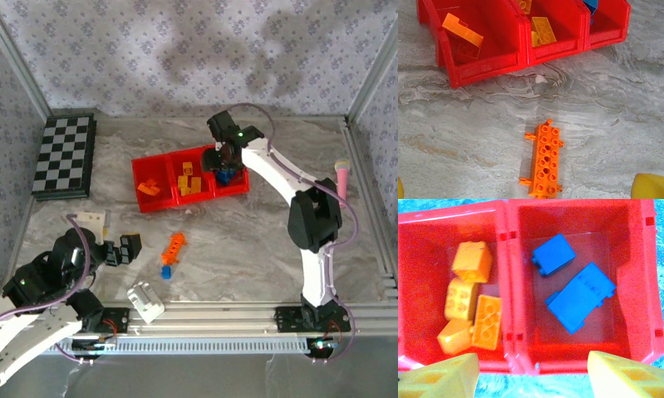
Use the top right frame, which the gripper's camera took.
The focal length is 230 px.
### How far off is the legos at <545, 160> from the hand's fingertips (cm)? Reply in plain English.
I estimate 22.4 centimeters.

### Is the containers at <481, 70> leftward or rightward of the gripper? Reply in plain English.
Left, judging by the image.

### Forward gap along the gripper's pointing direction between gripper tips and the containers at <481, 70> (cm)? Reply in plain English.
23.8 centimeters ahead.

